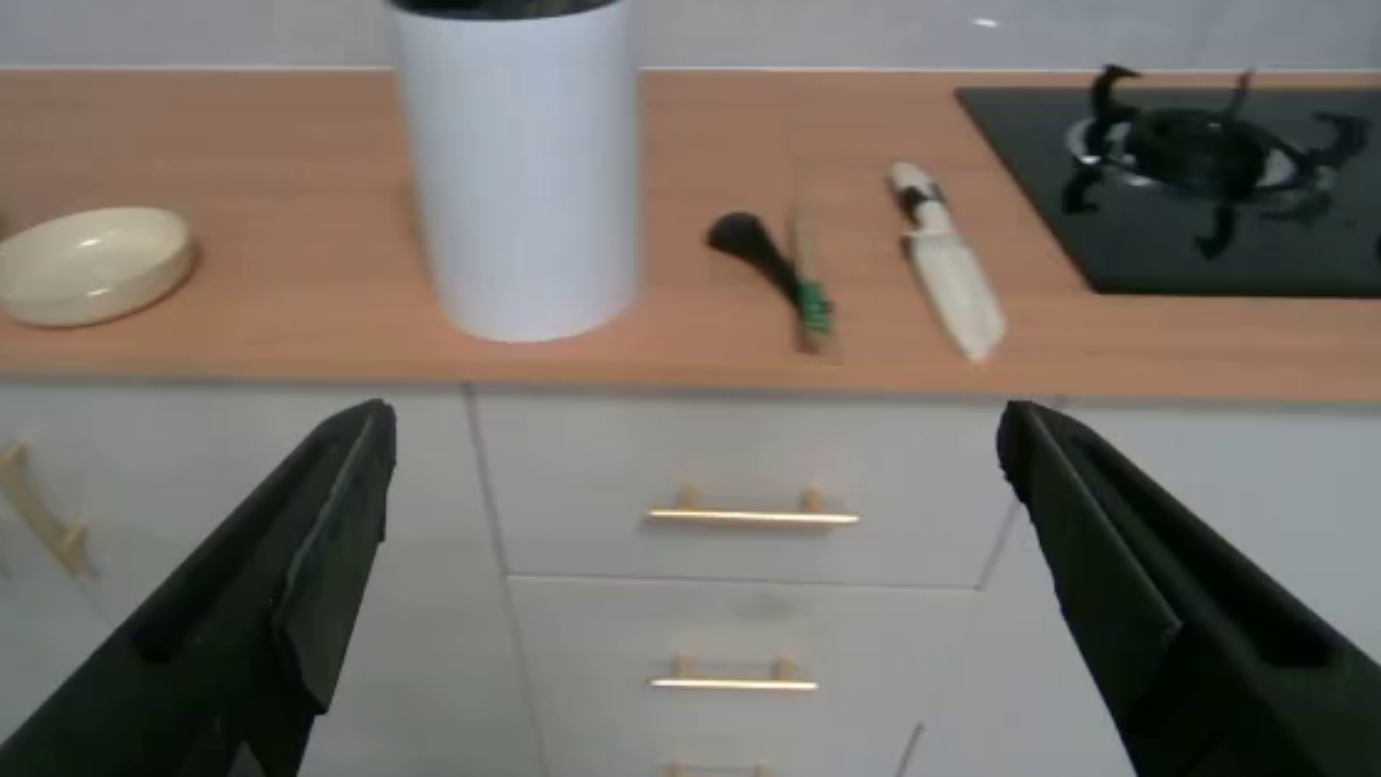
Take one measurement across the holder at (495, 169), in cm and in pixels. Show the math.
Physical size ≈ 12.7 cm
Edges: (416, 172), (636, 165)
Apparent size = √((636 - 416)² + (172 - 165)²) = 220 px
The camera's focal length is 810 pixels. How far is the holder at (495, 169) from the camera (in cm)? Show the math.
Depth = focal length · physical size / apparent size = 810 · 12.7 / 220 = 46.8 cm
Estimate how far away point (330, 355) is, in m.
0.495
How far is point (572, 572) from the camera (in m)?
0.691
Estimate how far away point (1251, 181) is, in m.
0.665
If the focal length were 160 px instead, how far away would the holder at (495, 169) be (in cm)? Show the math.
Depth = focal length · physical size / apparent size = 160 · 12.7 / 220 = 9.2 cm
